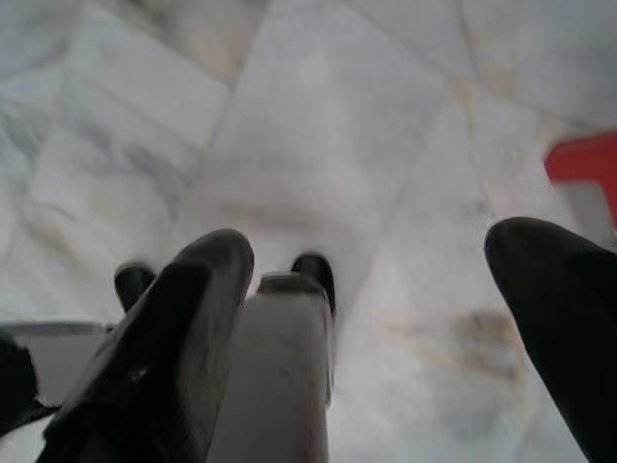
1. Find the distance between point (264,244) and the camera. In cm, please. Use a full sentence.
Looking through the camera, point (264,244) is about 63.8cm away.
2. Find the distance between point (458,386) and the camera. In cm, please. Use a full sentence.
Looking through the camera, point (458,386) is about 61.8cm away.
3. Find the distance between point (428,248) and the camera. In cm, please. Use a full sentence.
Looking through the camera, point (428,248) is about 61.6cm away.
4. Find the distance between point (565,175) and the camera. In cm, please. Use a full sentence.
Looking through the camera, point (565,175) is about 55.6cm away.
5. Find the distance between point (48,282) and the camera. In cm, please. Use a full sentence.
Looking through the camera, point (48,282) is about 67.5cm away.
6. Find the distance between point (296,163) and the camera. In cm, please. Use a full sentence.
Looking through the camera, point (296,163) is about 63.3cm away.
